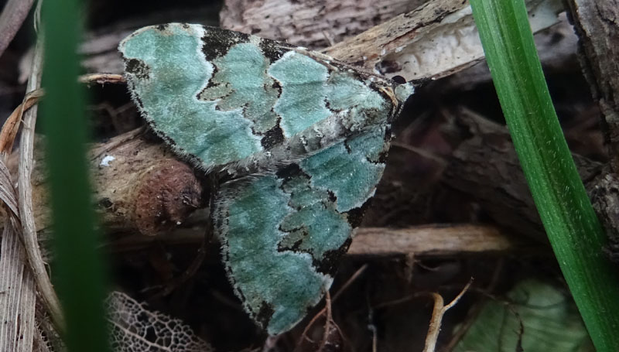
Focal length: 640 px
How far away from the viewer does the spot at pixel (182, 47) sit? Around 3.0 cm
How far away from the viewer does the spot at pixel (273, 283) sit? Around 3.0 cm
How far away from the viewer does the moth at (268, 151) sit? Around 3.0 cm
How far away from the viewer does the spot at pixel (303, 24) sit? Around 3.5 cm
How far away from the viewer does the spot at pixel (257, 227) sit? Around 3.0 cm
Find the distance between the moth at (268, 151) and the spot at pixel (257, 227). Around 0.4 cm
